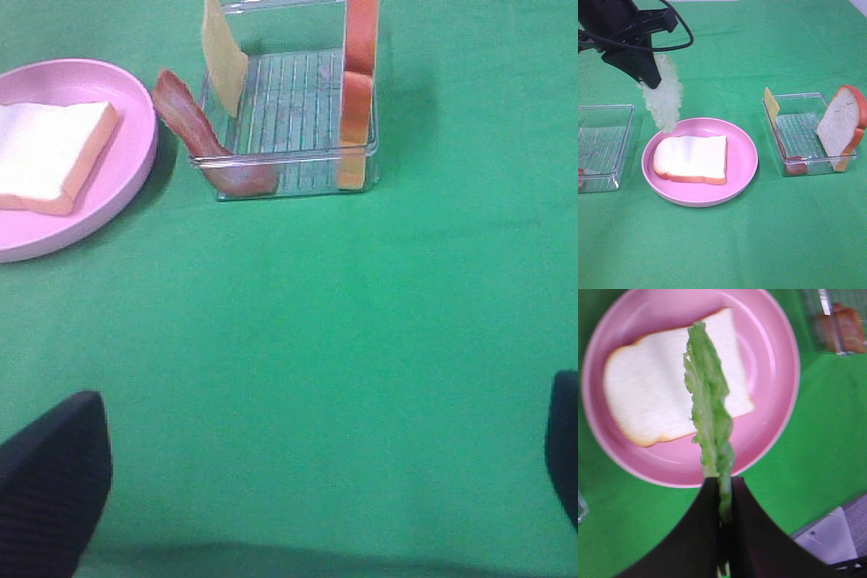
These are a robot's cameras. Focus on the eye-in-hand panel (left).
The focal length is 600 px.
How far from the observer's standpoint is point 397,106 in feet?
1.530

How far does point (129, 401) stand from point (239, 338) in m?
0.074

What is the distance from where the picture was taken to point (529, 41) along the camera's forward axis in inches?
18.94

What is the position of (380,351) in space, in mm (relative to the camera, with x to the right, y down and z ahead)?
(54, 37, 356)

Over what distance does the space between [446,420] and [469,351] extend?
4.4cm

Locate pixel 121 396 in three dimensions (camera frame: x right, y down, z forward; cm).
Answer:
(-10.0, 6.4, 37.1)

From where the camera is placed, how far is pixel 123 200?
44.2 centimetres

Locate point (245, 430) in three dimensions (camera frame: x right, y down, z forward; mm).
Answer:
(-25, 80, 345)

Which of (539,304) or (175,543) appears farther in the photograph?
(539,304)

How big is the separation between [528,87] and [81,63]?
0.368 metres

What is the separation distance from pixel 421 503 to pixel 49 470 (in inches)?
9.71

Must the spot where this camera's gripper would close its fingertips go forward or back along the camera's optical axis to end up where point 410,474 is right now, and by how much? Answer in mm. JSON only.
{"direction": "forward", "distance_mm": 195}

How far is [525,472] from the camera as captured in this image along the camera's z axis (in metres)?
0.307

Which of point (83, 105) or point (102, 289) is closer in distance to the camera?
point (102, 289)

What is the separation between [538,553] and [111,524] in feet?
0.710

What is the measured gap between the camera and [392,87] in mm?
479

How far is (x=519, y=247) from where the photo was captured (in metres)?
0.377

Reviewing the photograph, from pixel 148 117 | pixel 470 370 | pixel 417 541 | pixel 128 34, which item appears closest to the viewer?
pixel 417 541

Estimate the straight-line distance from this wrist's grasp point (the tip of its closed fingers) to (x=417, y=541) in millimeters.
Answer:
211

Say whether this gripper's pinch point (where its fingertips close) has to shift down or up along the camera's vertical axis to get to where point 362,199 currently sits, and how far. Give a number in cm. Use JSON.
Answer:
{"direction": "up", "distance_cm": 9.0}

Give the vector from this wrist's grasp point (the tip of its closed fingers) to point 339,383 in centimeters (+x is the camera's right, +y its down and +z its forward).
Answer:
(2.4, 2.8, 22.8)

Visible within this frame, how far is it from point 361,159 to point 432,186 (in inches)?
2.31

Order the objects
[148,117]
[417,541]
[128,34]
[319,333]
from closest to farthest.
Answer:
[417,541], [319,333], [148,117], [128,34]

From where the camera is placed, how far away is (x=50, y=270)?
0.433 meters

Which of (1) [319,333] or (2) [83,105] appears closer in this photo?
(1) [319,333]

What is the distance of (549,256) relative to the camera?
0.370 meters

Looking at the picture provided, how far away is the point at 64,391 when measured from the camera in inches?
14.93
